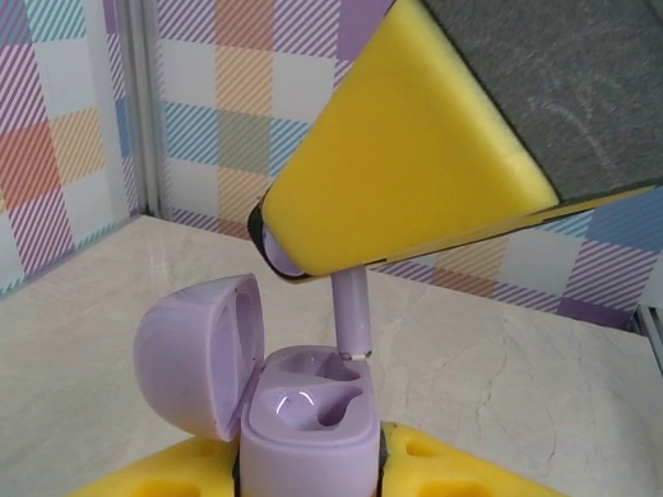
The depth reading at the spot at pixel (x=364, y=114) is 7.1 cm.
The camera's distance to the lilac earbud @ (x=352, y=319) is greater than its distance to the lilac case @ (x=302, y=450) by 2.7 cm.
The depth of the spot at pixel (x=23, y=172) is 58.7 cm.
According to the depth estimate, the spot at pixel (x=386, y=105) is 6.9 cm from the camera.
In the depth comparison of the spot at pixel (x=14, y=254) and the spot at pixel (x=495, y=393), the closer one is the spot at pixel (x=495, y=393).
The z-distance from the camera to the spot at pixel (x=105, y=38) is 67.7 cm.
